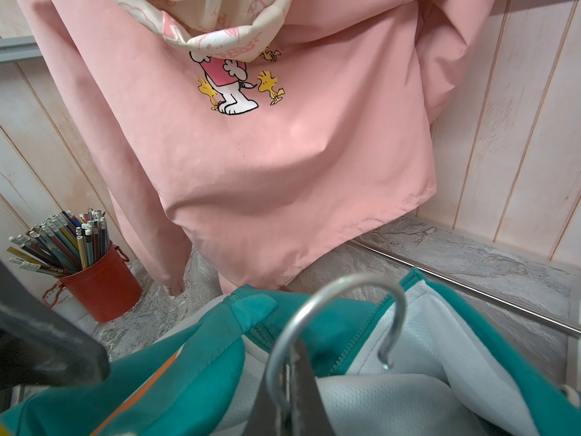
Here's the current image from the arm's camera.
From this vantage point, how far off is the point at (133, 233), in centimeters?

31.1

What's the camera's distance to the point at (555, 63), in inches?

12.9

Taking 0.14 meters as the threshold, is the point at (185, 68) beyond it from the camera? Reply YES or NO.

YES

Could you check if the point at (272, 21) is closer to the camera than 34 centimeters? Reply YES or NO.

YES

